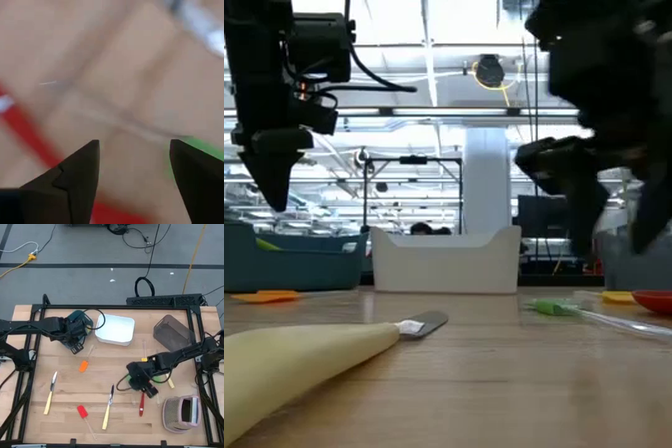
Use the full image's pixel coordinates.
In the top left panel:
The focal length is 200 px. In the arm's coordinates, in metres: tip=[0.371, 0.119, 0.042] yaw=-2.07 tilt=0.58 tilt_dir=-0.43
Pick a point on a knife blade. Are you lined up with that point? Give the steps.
Knife blade: at (207, 34)
Where the gripper would land: (132, 149)
Offset right in the image ≈ 0.061 m
Offset up in the image ≈ 0.089 m
Image right, in the arm's axes = (cos(yaw), sin(yaw)) = (cos(-2.07), sin(-2.07)) = (-0.479, -0.878)
Image up, in the arm's axes = (-sin(yaw), cos(yaw)) = (0.878, -0.479)
Move = offset right × image right + offset up × image up = 0.061 × (-0.479, -0.878) + 0.089 × (0.878, -0.479) = (0.049, -0.096) m
New position = tip + move = (0.371, 0.119) + (0.049, -0.096) = (0.420, 0.023) m
Distance to move = √(0.049² + (-0.096)²) = 0.108 m
Lined up (within 0.02 m)? 0.108 ≥ 0.02, so no
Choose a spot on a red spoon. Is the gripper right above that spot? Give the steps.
Red spoon: at (17, 124)
Where the gripper would land: (132, 149)
Offset right in the image ≈ -0.087 m
Offset up in the image ≈ 0.018 m
Image right, in the arm's axes = (cos(yaw), sin(yaw)) = (cos(-2.07), sin(-2.07)) = (-0.479, -0.878)
Image up, in the arm's axes = (-sin(yaw), cos(yaw)) = (0.878, -0.479)
Move = offset right × image right + offset up × image up = -0.087 × (-0.479, -0.878) + 0.018 × (0.878, -0.479) = (0.057, 0.068) m
New position = tip + move = (0.371, 0.119) + (0.057, 0.068) = (0.428, 0.187) m
Distance to move = √(0.057² + 0.068²) = 0.089 m
Lined up (within 0.02 m)? 0.089 ≥ 0.02, so no
